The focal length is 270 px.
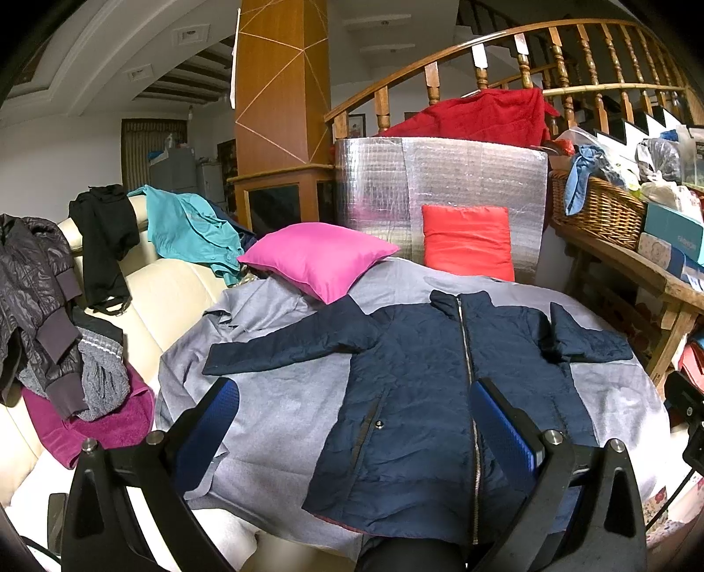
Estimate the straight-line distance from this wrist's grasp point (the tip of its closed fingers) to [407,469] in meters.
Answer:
0.271

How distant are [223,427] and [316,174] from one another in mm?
1134

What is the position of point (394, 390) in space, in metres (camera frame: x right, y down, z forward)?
(0.073, 0.154, 0.446)

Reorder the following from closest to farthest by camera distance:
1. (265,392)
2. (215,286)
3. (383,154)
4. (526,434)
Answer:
(526,434) < (265,392) < (215,286) < (383,154)

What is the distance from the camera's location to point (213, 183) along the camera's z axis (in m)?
3.871

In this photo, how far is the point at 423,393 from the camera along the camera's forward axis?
1.424 feet

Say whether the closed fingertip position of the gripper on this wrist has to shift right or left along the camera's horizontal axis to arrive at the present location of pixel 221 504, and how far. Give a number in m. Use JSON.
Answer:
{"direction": "left", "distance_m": 0.180}

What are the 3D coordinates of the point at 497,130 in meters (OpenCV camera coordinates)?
(0.657, -0.769, 0.905)

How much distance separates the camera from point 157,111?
2.686 m

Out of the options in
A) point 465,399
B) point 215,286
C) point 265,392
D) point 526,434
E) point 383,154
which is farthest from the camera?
point 383,154

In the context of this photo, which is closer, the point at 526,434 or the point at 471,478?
the point at 526,434

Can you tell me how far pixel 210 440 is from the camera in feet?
0.258

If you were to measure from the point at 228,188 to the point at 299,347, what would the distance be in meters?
4.358

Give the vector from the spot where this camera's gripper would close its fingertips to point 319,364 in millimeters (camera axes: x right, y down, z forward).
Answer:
(-69, 98, 419)

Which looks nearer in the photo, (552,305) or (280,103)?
(552,305)

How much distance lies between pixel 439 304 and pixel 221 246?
2.350 ft

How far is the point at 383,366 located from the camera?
513 millimetres

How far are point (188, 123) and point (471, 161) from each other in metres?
4.937

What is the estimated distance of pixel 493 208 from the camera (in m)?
1.043

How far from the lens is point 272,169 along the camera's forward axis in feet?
3.419

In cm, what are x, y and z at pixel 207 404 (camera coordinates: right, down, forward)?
(-5.3, 3.8, 8.3)

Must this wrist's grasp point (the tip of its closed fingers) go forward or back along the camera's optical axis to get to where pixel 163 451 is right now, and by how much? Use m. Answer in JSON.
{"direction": "back", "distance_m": 0.073}

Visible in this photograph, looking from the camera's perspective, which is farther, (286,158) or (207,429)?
(286,158)

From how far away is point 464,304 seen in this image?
26.33 inches

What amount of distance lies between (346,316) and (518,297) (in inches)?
23.66

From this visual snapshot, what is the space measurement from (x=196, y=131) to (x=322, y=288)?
16.055 ft

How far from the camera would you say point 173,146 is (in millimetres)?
3043
